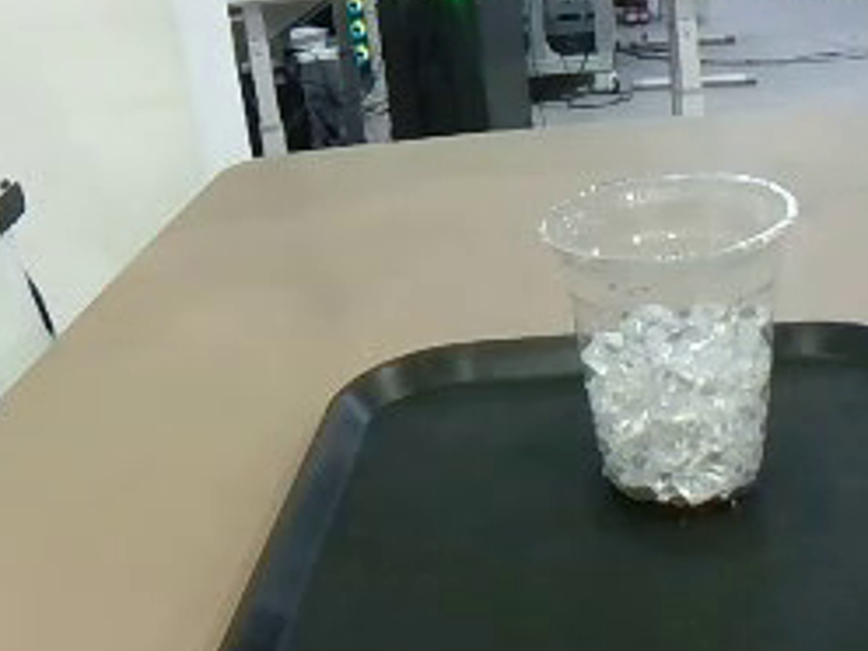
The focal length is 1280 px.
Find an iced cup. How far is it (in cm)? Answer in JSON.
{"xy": [666, 344], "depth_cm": 41.2}
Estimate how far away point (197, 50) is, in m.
1.923
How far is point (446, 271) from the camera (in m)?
0.710
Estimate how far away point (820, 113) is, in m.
0.921
